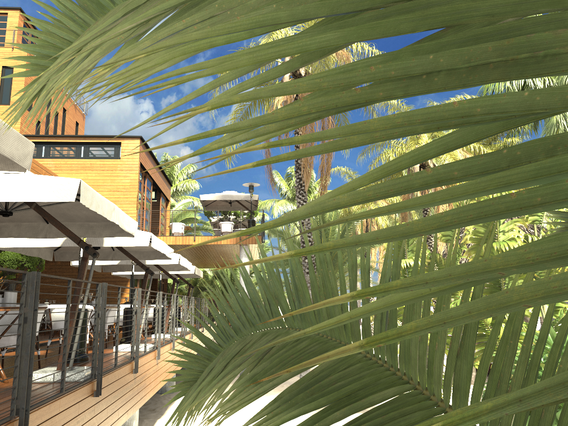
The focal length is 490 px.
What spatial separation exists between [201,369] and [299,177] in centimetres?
1402

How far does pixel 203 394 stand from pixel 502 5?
1140 mm

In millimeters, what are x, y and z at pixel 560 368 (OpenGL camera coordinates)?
(373, -222, -663)

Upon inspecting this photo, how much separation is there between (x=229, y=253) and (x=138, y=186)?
17.1ft

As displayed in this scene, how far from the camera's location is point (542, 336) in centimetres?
72

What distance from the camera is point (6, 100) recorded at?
2702 centimetres

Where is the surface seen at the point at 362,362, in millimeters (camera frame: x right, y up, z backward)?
(149, -302, -935)

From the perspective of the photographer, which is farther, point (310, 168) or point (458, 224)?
point (310, 168)

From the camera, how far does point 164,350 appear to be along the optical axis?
9.28 m

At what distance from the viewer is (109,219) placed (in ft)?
17.7

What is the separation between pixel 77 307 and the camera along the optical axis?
17.6 ft

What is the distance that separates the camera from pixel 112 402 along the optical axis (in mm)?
5692

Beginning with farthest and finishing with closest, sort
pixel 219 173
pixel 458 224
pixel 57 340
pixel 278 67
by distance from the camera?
1. pixel 57 340
2. pixel 278 67
3. pixel 219 173
4. pixel 458 224

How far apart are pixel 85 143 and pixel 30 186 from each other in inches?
605

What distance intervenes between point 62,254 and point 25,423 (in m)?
7.07

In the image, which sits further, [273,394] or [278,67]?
[273,394]

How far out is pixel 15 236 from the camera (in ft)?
21.8

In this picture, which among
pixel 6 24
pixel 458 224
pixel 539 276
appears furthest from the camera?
pixel 6 24

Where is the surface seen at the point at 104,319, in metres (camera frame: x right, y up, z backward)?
(-1.92, -1.24, -5.24)

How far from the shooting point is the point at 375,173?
30 cm

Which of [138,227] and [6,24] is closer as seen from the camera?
[138,227]

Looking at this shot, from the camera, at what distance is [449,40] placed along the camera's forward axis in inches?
12.9

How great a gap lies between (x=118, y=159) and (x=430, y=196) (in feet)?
63.7
